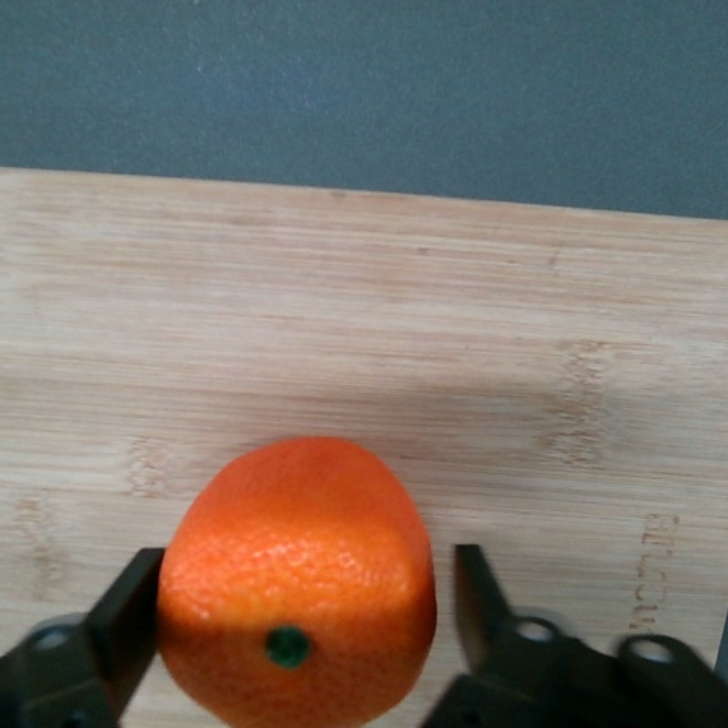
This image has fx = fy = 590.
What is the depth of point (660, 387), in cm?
16.6
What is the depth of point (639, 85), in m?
0.163
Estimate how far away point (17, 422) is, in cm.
17.3
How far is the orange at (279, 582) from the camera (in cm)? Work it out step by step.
Physical size ≈ 6.1 cm
Endpoints: (160, 582), (434, 582)
Size in pixels = 434 - 160 = 274 px
Distance = focal length × physical size / size in pixels = 590 × 6.1 / 274 = 13.1 cm
